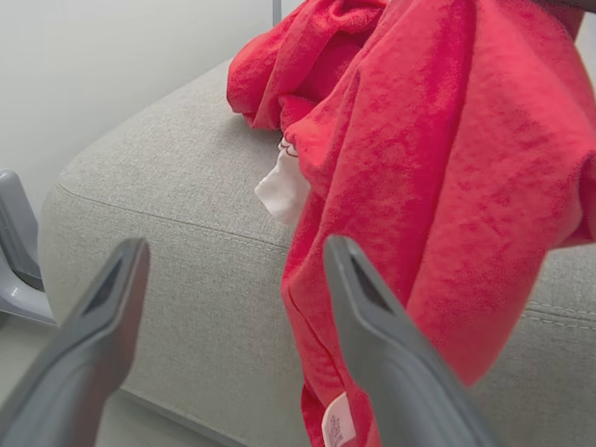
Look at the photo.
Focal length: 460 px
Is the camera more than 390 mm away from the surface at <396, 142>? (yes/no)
No
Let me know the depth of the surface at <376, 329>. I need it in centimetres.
7.9 cm
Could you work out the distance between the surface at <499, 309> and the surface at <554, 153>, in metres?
0.047 m
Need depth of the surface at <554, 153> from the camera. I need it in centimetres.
13.0 cm
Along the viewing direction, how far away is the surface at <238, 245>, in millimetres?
344 mm
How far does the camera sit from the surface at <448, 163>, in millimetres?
157 mm
